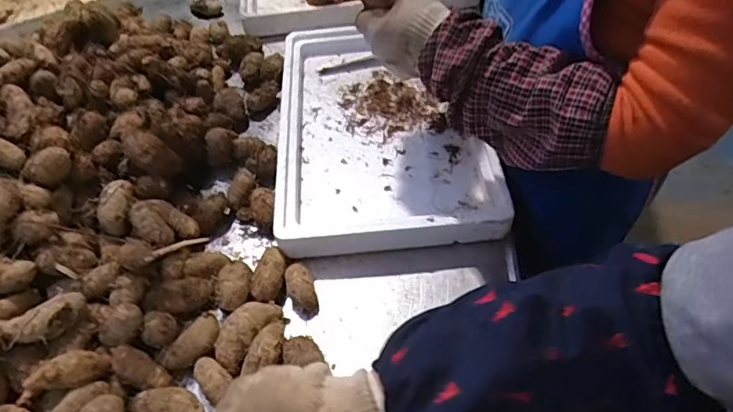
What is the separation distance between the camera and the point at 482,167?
70.4 cm

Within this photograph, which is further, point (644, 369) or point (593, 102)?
point (593, 102)

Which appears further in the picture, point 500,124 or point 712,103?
point 500,124

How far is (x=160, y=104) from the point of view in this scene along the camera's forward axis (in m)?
0.775

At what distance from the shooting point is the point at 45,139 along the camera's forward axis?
2.015ft

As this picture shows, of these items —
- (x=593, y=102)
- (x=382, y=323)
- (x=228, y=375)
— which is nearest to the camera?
(x=593, y=102)

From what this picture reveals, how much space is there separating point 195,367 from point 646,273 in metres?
0.435

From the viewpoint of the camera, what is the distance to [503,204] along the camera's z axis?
64.5 cm

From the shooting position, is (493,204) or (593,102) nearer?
(593,102)

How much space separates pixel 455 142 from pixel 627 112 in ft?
0.961

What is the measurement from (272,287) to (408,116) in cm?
34.7

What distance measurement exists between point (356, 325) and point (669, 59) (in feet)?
1.336

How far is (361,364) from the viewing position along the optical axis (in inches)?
22.58

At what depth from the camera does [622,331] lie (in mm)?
337

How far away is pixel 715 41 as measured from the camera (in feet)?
1.378

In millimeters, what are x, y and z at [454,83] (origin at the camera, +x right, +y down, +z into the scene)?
(93, -129, 554)

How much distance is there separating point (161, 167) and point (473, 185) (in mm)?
409

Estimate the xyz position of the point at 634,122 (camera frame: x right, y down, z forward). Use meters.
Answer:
(0.243, -0.075, 0.474)

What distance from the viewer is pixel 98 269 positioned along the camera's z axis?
590 mm

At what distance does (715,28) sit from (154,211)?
597 millimetres

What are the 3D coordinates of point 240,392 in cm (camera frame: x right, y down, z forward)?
(-9.9, 14.6, 40.6)

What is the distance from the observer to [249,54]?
0.887 m

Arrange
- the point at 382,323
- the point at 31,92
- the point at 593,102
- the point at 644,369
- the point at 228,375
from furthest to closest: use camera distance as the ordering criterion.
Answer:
the point at 31,92 → the point at 382,323 → the point at 228,375 → the point at 593,102 → the point at 644,369
